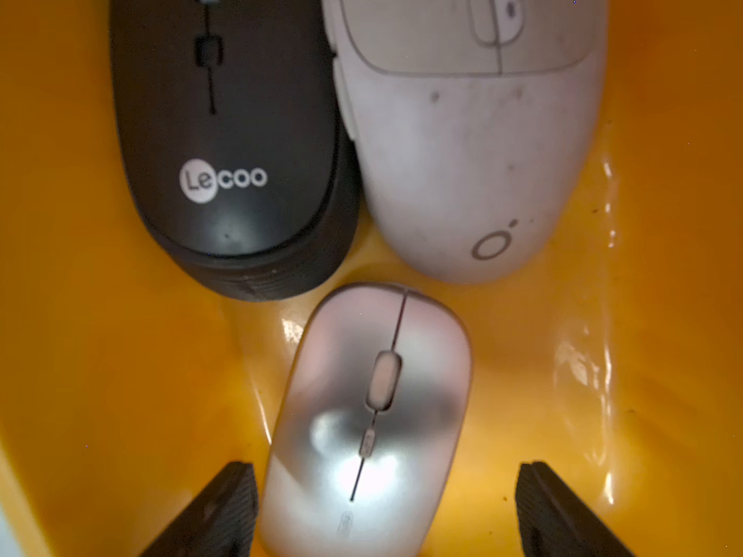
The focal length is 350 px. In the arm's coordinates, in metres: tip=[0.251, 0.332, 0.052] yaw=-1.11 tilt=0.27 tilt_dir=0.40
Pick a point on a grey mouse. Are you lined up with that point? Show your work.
Grey mouse: at (366, 434)
Going straight down, the gripper lands at: (395, 435)
Gap right in the picture ≈ -0.010 m
Gap up in the picture ≈ 0.000 m
Picture right, in the arm's axes = (cos(yaw), sin(yaw)) = (cos(-1.11), sin(-1.11)) = (0.445, -0.896)
Picture up, in the arm's axes = (-sin(yaw), cos(yaw)) = (0.896, 0.445)
Move = gap right × picture right + gap up × picture up = -0.010 × (0.445, -0.896) + 0.000 × (0.896, 0.445) = (-0.004, 0.009) m
New position = tip + move = (0.251, 0.332) + (-0.004, 0.009) = (0.247, 0.341) m
Length of the move = √((-0.004)² + 0.009²) = 0.010 m
Lined up (within 0.02 m)? 0.010 < 0.02, so yes
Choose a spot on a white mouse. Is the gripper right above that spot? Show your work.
White mouse: at (471, 50)
Going straight down, the gripper lands at: (395, 435)
Gap right in the picture ≈ 0.014 m
Gap up in the picture ≈ 0.097 m
Picture right, in the arm's axes = (cos(yaw), sin(yaw)) = (cos(-1.11), sin(-1.11)) = (0.445, -0.896)
Picture up, in the arm's axes = (-sin(yaw), cos(yaw)) = (0.896, 0.445)
Move = gap right × picture right + gap up × picture up = 0.014 × (0.445, -0.896) + 0.097 × (0.896, 0.445) = (0.093, 0.031) m
New position = tip + move = (0.251, 0.332) + (0.093, 0.031) = (0.344, 0.363) m
Length of the move = √(0.093² + 0.031²) = 0.098 m
Lined up (within 0.02 m)? 0.098 ≥ 0.02, so no
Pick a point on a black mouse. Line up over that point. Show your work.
Black mouse: at (239, 160)
Going straight down, the gripper lands at: (395, 435)
Gap right in the picture ≈ -0.040 m
Gap up in the picture ≈ 0.078 m
Picture right, in the arm's axes = (cos(yaw), sin(yaw)) = (cos(-1.11), sin(-1.11)) = (0.445, -0.896)
Picture up, in the arm's axes = (-sin(yaw), cos(yaw)) = (0.896, 0.445)
Move = gap right × picture right + gap up × picture up = -0.040 × (0.445, -0.896) + 0.078 × (0.896, 0.445) = (0.052, 0.071) m
New position = tip + move = (0.251, 0.332) + (0.052, 0.071) = (0.303, 0.403) m
Length of the move = √(0.052² + 0.071²) = 0.088 m
Lined up already (within 0.02 m)? 0.088 ≥ 0.02, so no
